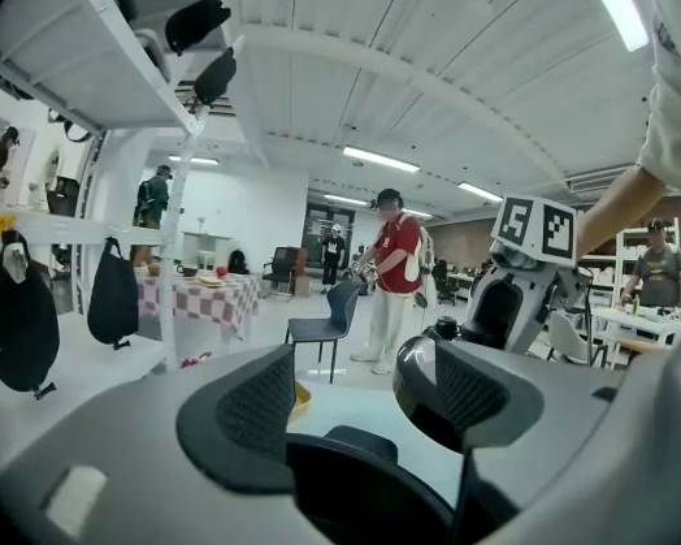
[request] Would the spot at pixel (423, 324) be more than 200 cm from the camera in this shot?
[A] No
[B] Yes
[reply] B
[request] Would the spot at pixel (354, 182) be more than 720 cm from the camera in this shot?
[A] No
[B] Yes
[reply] A
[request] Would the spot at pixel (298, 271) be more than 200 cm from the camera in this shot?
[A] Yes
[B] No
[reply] A
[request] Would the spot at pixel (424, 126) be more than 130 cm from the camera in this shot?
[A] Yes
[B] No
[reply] A
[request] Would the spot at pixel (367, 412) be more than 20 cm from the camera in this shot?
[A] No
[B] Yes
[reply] B
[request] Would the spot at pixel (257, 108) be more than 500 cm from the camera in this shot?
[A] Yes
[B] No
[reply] B
